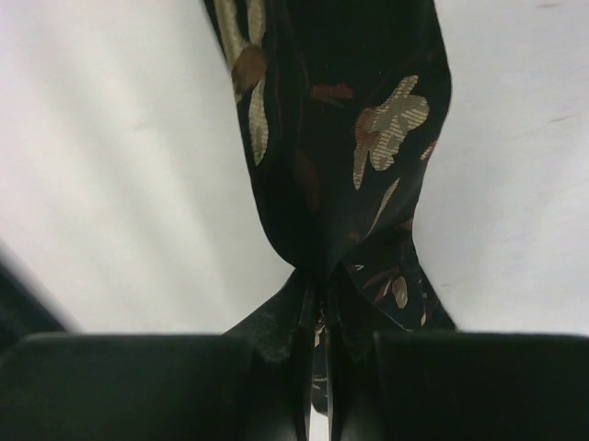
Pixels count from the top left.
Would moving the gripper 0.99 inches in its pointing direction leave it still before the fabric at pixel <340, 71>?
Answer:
no
